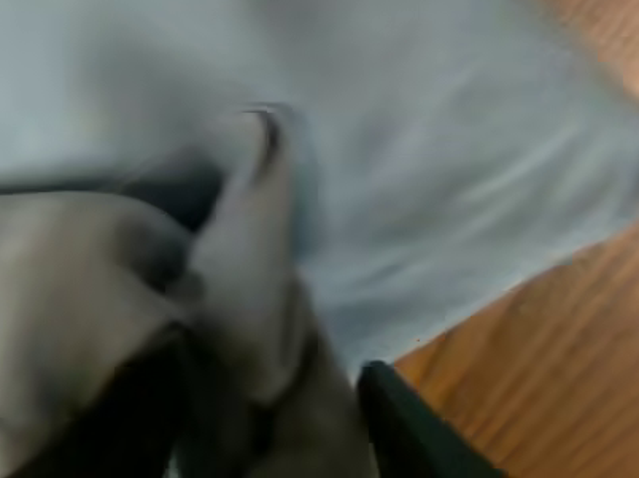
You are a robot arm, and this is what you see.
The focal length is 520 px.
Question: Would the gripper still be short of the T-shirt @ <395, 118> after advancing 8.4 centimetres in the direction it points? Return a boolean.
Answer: False

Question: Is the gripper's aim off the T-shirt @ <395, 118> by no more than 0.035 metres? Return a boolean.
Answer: False

